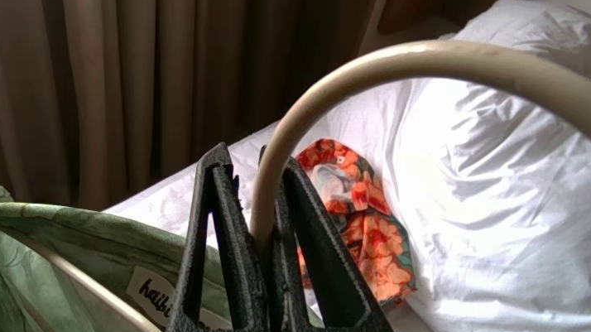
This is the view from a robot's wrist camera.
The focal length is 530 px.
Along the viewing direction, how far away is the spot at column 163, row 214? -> 1.14 meters
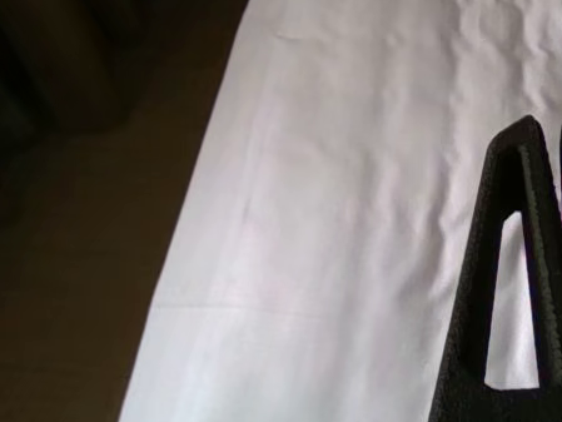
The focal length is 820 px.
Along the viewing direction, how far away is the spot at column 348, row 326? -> 0.65 meters
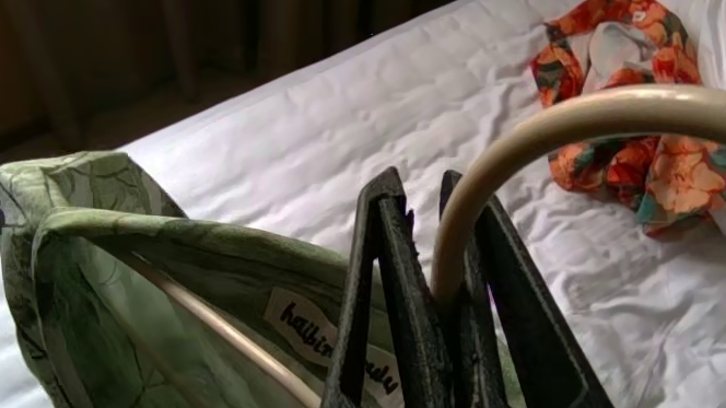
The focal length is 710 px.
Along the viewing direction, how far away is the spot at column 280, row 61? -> 1.93 meters
